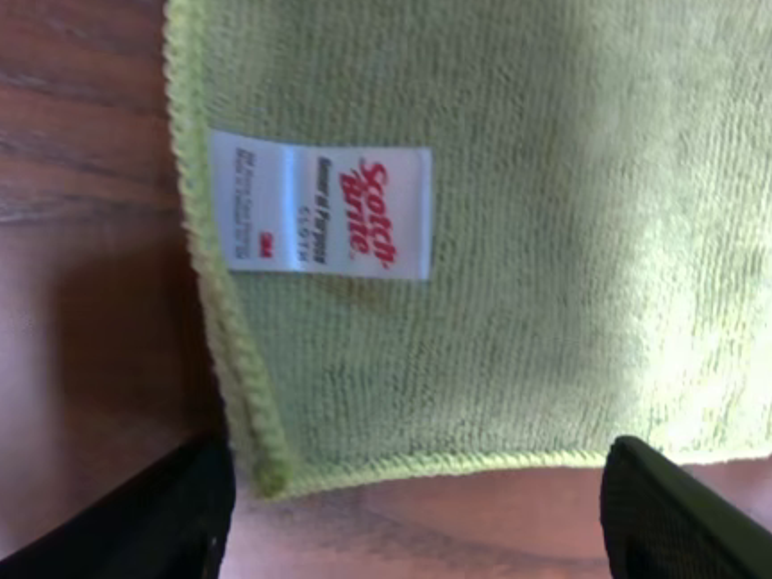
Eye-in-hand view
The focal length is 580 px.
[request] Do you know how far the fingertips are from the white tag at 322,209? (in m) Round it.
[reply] Approximately 0.04 m
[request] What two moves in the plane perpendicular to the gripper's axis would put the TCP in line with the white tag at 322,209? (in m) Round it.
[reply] Left by 0.01 m, up by 0.04 m
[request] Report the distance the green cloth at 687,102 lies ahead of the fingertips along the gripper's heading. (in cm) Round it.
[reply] Approximately 5 cm
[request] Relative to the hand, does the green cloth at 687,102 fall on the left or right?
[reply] Right
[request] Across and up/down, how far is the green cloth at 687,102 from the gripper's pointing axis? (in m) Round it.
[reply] Right by 0.06 m, up by 0.05 m
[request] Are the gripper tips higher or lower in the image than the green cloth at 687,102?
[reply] Lower
